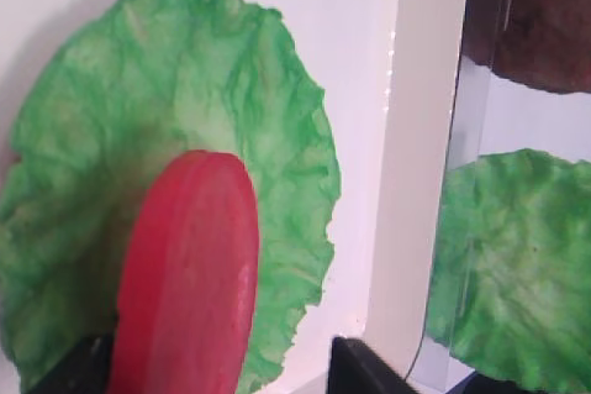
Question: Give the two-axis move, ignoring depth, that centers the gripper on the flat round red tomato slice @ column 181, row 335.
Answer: 0.8 cm left, 0.7 cm up

